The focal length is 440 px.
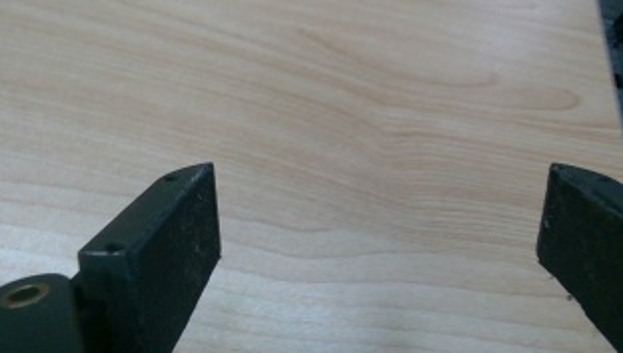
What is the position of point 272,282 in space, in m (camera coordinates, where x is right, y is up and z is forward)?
(-0.013, -0.037, 0.154)

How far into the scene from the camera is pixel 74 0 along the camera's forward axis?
8.07 inches

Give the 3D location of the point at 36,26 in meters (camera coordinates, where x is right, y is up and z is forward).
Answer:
(-0.120, 0.066, 0.196)

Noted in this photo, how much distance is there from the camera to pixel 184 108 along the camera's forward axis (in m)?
0.18

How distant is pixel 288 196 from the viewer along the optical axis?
169mm

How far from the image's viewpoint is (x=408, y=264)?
16.0 centimetres

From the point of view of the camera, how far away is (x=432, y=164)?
18.0 cm

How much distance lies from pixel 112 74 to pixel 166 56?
0.02 metres

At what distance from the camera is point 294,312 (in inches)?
5.89

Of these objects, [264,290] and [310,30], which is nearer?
[264,290]

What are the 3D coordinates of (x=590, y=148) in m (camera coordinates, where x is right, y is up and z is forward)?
(0.129, 0.013, 0.191)

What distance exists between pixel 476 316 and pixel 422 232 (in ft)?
0.12

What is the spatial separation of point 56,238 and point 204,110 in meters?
0.07

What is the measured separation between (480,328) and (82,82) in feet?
0.60

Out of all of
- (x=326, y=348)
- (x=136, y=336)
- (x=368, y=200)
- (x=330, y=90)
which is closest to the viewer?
(x=136, y=336)

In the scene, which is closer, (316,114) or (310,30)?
(316,114)

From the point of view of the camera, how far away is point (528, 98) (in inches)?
7.92

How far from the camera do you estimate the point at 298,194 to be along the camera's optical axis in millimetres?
169

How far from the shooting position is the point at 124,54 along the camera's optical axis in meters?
0.19

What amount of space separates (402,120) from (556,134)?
74 millimetres

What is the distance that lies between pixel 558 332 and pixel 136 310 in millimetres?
148

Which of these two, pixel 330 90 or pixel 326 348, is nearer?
pixel 326 348

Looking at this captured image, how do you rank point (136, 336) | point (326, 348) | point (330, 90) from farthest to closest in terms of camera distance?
point (330, 90), point (326, 348), point (136, 336)
